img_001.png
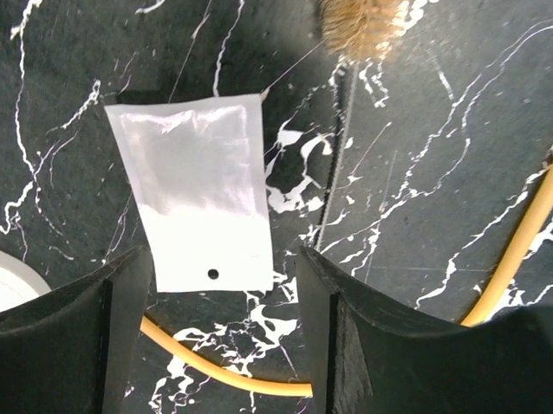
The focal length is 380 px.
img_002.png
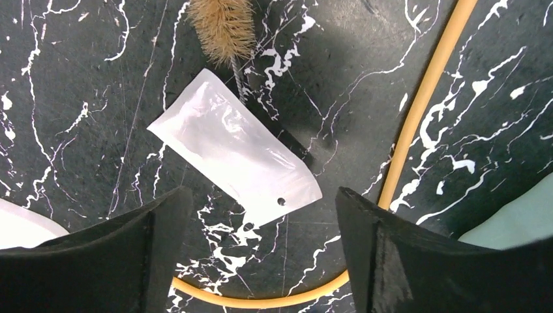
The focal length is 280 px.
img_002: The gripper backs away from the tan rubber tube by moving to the left.
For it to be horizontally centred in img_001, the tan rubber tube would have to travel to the left.
